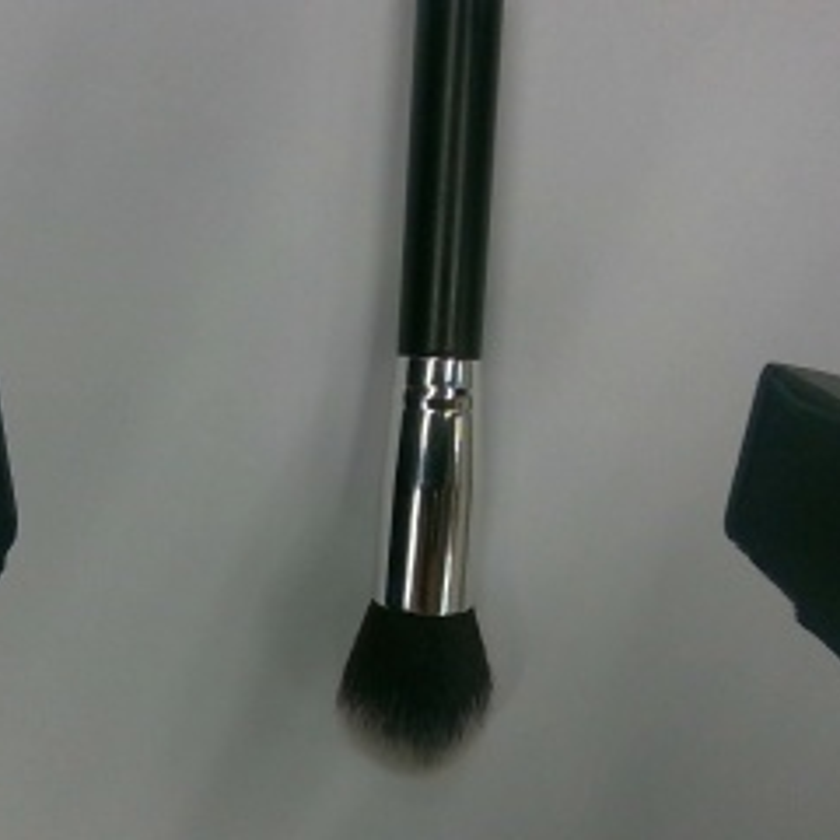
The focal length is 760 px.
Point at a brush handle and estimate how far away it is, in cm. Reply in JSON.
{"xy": [456, 71], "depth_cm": 14.2}
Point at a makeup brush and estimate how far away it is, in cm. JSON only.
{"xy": [418, 684], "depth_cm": 14.8}
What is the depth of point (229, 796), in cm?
17.7
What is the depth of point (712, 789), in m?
0.170
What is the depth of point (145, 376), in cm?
16.7
